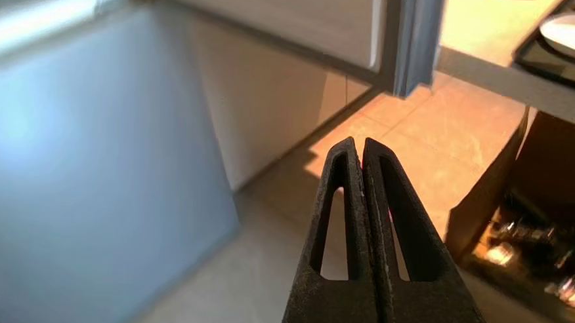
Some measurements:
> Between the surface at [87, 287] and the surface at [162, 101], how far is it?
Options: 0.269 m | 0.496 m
0.496 m
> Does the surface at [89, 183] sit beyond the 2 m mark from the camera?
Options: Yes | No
No
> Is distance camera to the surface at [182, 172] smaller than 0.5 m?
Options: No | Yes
No
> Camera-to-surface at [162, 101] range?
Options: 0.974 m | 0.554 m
0.974 m
